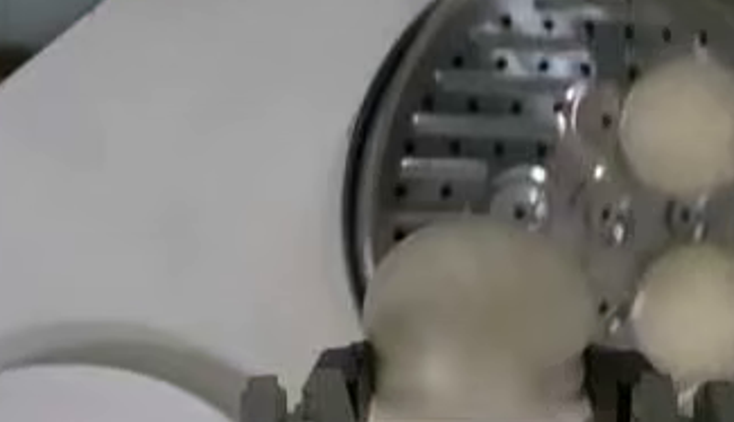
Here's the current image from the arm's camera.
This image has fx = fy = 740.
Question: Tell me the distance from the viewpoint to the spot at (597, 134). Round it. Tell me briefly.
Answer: 0.40 meters.

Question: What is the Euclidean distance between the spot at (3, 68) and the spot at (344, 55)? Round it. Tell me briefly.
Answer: approx 0.74 meters

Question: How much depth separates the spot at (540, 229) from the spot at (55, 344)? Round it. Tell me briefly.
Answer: It's 0.10 meters farther away.

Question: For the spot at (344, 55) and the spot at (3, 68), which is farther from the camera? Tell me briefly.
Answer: It would be the spot at (3, 68).

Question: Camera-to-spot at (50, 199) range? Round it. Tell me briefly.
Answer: It's roughly 0.50 meters from the lens.

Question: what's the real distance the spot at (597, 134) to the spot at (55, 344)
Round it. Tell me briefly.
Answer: It comes to 0.36 meters.

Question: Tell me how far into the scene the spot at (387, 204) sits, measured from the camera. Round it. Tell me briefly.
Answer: I'd say 0.38 meters.

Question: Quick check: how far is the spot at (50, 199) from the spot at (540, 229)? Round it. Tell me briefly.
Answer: 0.31 meters

